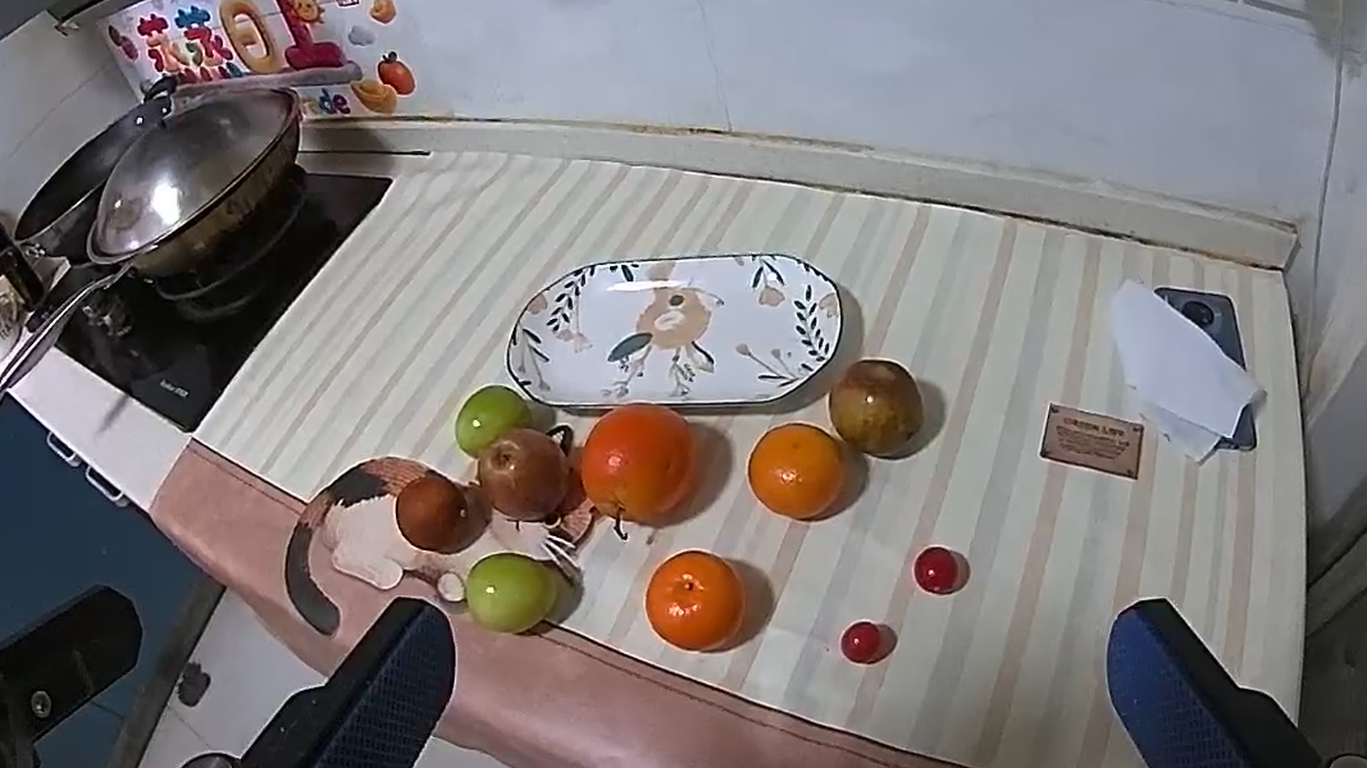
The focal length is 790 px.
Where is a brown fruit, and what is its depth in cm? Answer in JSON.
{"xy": [874, 407], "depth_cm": 52.1}
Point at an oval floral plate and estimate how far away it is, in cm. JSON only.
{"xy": [710, 327], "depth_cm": 64.3}
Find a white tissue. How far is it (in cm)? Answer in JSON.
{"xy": [1194, 391], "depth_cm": 51.9}
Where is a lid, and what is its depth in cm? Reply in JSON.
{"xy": [205, 147], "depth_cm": 68.3}
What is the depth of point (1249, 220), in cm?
60.3
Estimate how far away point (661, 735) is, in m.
0.445
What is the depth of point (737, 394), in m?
0.594
